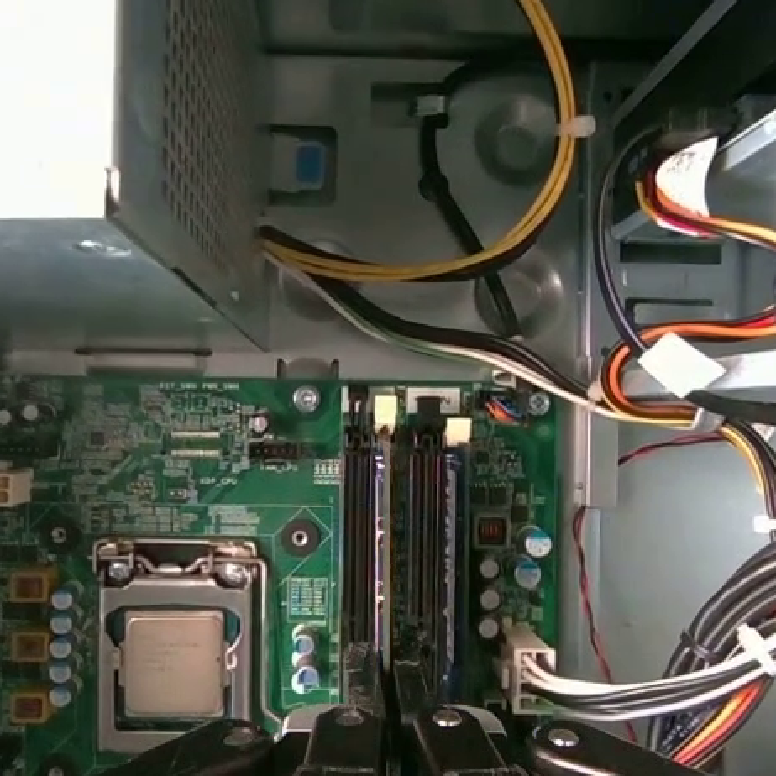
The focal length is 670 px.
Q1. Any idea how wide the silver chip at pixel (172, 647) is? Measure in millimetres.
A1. Approximately 31 millimetres

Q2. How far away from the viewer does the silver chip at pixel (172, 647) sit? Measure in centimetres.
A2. Approximately 20.1 centimetres

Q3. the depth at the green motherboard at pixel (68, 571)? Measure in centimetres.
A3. Approximately 20.5 centimetres

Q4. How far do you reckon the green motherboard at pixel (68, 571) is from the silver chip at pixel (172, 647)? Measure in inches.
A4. Approximately 1.6 inches

